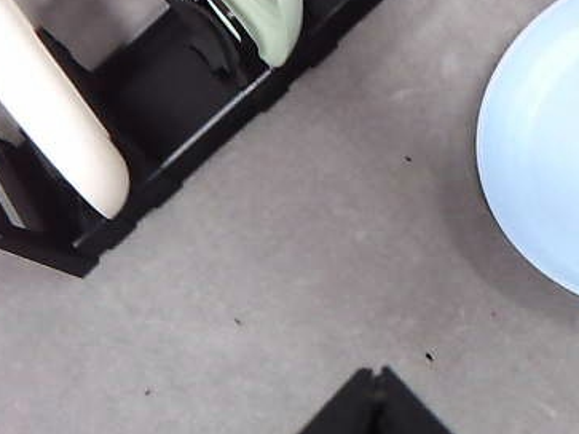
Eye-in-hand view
(1) In this picture, how far from the camera is the spot at pixel (x=232, y=233)?
Solution: It's 477 millimeters away.
(2) In this picture, how far from the camera is the spot at pixel (x=40, y=324)?
Solution: It's 514 millimeters away.
(3) In this picture, how far from the camera is the spot at pixel (x=547, y=158)?
Solution: It's 400 millimeters away.
(4) In this picture, how far from the camera is the spot at pixel (x=366, y=133)?
Solution: It's 461 millimeters away.
